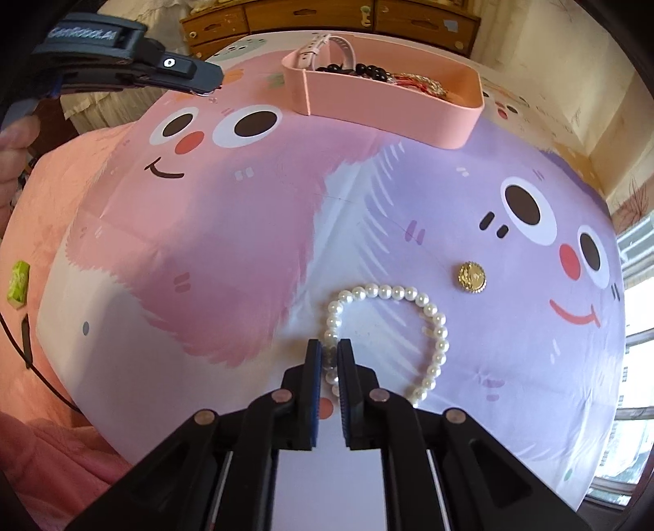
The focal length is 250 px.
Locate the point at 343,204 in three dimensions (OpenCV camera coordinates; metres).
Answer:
(0.010, -0.051, 0.158)

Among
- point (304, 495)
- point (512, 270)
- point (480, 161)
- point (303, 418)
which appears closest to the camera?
point (303, 418)

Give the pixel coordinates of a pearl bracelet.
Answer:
[388, 292]

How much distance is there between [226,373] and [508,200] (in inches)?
9.40

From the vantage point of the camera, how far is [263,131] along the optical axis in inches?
7.37

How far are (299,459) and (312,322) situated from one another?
0.266 ft

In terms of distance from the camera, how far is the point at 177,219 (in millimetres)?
164

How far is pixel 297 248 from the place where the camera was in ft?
0.49

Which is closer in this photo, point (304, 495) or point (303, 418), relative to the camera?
point (303, 418)

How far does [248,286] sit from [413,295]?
0.10m

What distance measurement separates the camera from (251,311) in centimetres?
14.0

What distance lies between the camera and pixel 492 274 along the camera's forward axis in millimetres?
139

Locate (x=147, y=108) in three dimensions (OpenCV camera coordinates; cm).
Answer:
(-29.5, -28.4, 25.2)

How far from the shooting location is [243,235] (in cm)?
15.5

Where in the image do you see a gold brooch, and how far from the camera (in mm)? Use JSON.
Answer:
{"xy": [472, 277], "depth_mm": 134}

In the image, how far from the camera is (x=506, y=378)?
0.12 m

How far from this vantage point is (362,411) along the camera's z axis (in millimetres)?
73

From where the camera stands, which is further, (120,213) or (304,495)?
(120,213)

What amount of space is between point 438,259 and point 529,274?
7.8 centimetres
